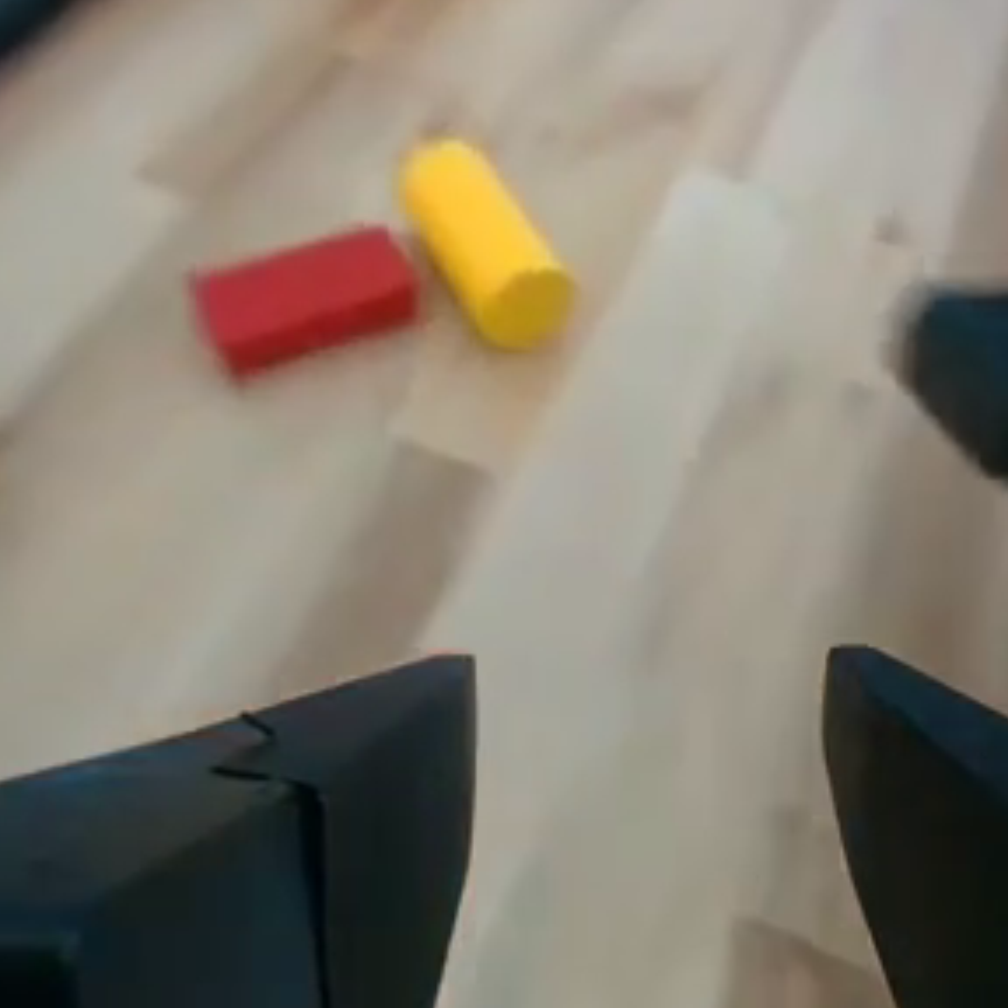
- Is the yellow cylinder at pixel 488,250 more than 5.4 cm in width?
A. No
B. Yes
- A
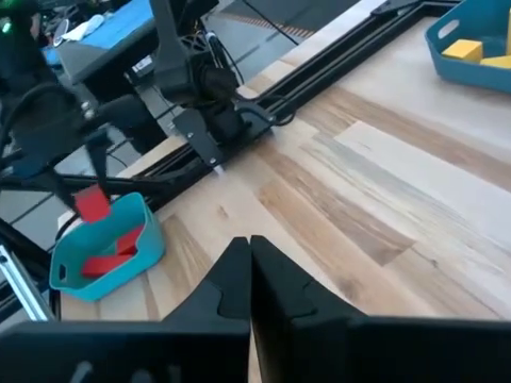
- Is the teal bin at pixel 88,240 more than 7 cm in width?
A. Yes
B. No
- A
